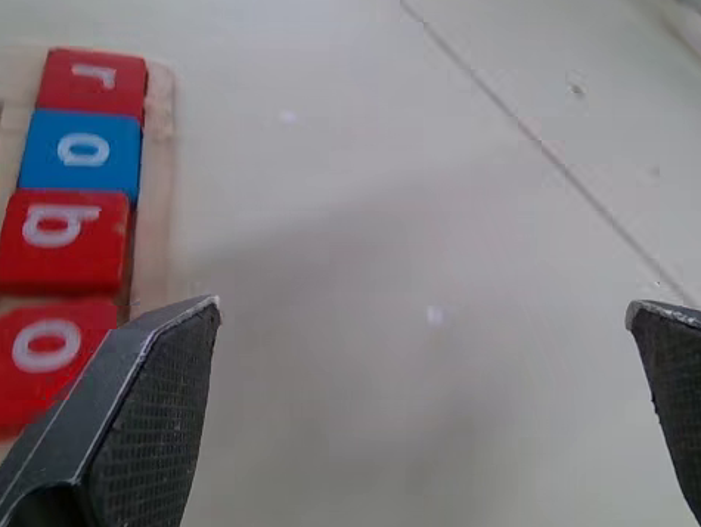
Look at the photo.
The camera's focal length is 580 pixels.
The surface at <15, 167> appears at a camera distance of 15 centimeters.
The straight-line distance between the surface at <228, 253> and the surface at <140, 386> is 9 centimeters.
The estimated depth of the surface at <70, 179> from the camera is 15 centimeters.
The camera sees the surface at <588, 220> at a depth of 23 centimeters.
The camera's distance to the surface at <36, 210> comes out to 14 centimeters.
The camera's distance to the surface at <140, 386> comes out to 7 centimeters.
Measured from the camera, the farther of the surface at <228, 253> and the surface at <450, 65> is the surface at <450, 65>.
